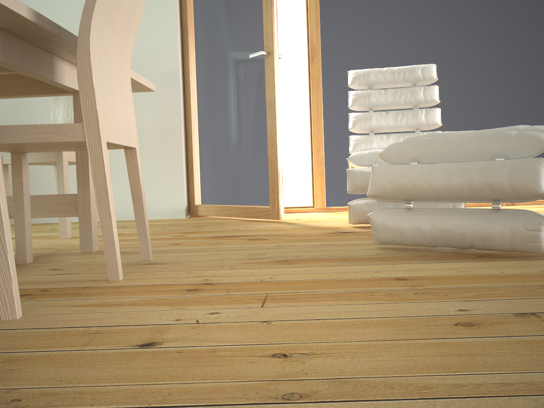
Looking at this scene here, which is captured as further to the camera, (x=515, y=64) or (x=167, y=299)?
(x=515, y=64)

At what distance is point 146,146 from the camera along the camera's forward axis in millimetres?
3345

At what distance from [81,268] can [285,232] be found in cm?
102

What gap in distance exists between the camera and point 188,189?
3477 mm

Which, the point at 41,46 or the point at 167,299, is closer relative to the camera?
the point at 167,299

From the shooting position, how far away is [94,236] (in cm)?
187

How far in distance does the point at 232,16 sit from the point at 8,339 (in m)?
2.61

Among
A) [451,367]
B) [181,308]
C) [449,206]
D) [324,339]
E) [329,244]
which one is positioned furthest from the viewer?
[449,206]

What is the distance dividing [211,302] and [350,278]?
0.39 meters

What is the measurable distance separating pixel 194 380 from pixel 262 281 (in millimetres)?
593

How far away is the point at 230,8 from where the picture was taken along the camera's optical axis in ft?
10.0

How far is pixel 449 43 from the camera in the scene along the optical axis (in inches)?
135

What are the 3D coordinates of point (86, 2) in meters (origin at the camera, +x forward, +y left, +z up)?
(1.28, 0.50, 0.51)

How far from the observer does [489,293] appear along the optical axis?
103cm

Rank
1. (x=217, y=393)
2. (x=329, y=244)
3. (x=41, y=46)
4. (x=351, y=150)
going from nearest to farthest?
(x=217, y=393)
(x=41, y=46)
(x=329, y=244)
(x=351, y=150)

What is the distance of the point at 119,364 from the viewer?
0.70 m

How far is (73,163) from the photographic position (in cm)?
269

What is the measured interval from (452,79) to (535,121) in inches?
26.9

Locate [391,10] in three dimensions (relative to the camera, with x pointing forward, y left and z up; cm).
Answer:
(344, -87, 131)

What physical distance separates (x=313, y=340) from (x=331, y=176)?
9.02 ft

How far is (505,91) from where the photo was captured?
3.44 m

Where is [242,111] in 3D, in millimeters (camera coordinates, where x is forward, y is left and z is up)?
(3014, 189, 503)

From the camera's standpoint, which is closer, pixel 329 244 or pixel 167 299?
pixel 167 299
